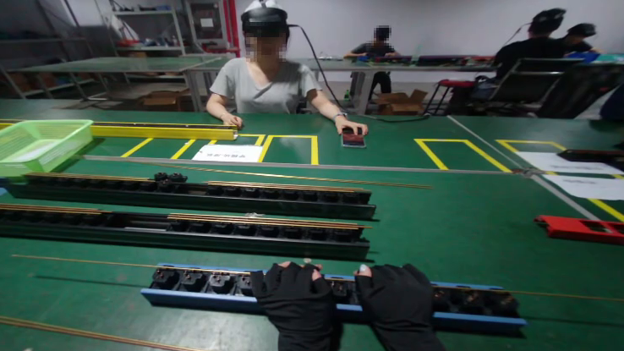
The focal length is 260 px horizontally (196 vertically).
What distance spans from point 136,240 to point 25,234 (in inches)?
10.24

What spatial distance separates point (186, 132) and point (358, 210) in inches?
29.55

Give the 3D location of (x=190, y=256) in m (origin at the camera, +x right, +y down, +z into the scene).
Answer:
(-0.224, 0.199, 0.457)

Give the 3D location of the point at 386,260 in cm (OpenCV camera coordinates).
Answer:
(13.1, 20.3, 49.2)

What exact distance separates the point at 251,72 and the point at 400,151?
0.825m

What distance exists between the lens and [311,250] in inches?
18.85

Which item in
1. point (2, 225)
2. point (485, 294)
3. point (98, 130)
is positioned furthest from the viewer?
point (98, 130)

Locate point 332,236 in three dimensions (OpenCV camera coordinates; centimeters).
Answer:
(3.4, 14.3, 47.0)

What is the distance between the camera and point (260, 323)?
361 mm

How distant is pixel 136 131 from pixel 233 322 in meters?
0.918

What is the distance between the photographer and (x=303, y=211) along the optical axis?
57.3cm

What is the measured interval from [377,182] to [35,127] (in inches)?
48.11

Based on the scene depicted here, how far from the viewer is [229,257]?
0.463m

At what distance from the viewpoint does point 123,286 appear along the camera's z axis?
39.6cm

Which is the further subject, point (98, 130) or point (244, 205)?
point (98, 130)

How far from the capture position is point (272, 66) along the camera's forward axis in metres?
1.163

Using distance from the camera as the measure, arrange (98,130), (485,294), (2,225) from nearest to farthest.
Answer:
1. (485,294)
2. (2,225)
3. (98,130)

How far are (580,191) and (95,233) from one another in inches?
45.76

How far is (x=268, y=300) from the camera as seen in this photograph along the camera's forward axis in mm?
334

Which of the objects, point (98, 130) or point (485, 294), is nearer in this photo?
point (485, 294)

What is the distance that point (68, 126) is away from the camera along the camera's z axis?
0.856 m

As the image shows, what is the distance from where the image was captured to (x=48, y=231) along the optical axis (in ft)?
1.506
